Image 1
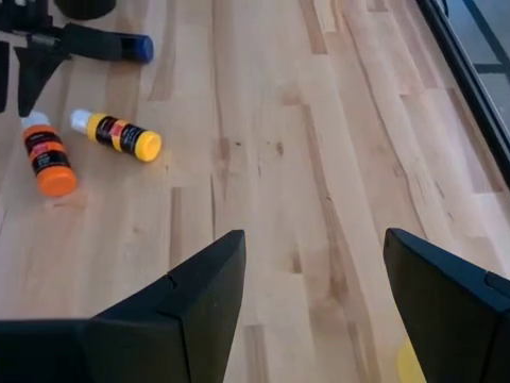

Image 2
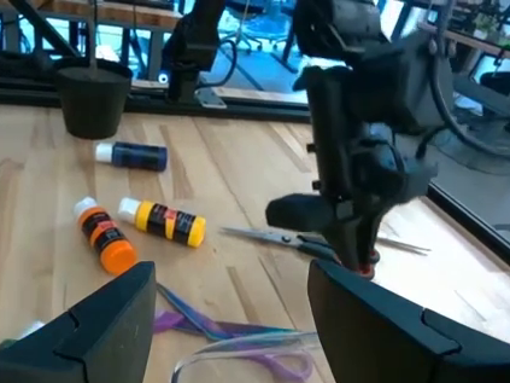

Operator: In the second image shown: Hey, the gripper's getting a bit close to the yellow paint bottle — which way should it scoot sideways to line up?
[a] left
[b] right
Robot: a
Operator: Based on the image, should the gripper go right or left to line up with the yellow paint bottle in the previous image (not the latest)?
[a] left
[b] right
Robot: a
